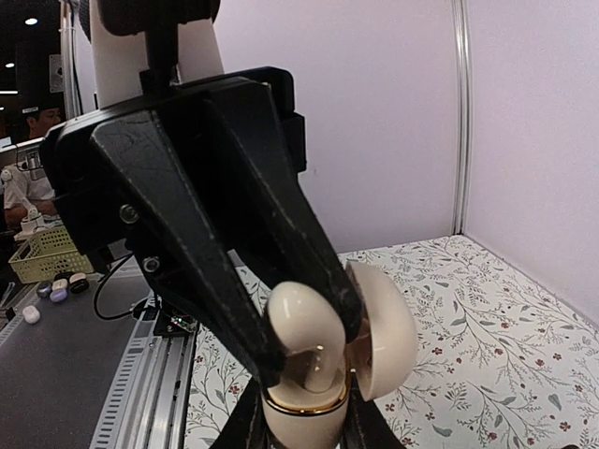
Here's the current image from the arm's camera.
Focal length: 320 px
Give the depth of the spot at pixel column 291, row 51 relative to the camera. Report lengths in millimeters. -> approximately 682 mm
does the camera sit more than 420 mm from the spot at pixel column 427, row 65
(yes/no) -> yes
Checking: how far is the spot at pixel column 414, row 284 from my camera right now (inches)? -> approximately 24.9 in
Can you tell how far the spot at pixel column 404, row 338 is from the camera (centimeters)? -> approximately 6.2 cm
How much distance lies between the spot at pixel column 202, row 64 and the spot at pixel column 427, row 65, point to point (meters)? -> approximately 0.816 m
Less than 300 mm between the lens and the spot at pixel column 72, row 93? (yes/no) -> no
